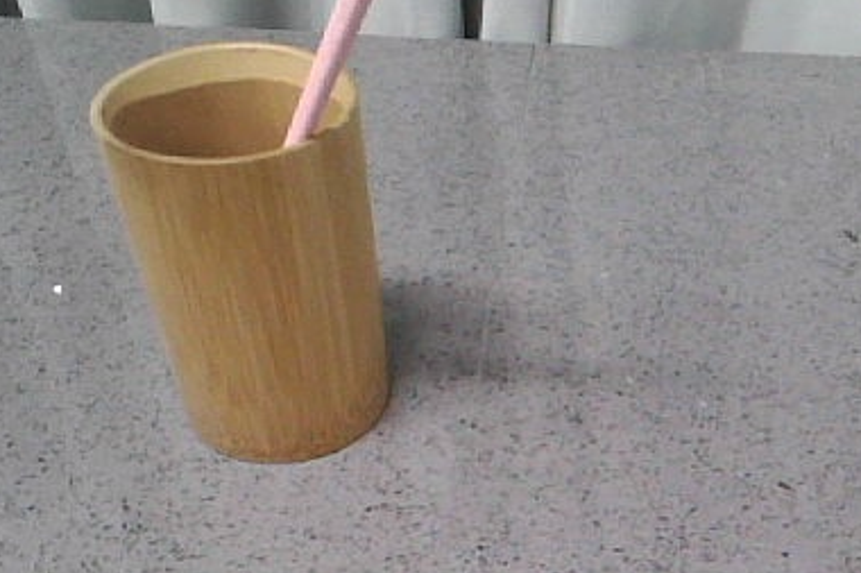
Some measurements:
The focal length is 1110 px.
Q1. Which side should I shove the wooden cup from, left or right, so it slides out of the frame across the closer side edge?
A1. right

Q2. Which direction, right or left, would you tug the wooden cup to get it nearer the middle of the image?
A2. right

